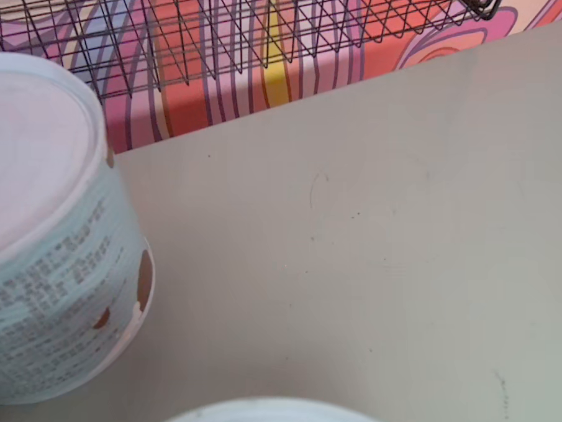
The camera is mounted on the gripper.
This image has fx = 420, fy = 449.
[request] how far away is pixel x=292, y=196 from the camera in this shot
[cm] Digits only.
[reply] 17.7
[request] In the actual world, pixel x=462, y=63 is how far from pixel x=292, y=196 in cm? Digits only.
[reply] 13.2
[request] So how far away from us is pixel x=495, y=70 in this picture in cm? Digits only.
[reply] 23.4
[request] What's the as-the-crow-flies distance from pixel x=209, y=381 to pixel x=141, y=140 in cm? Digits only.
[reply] 34.5
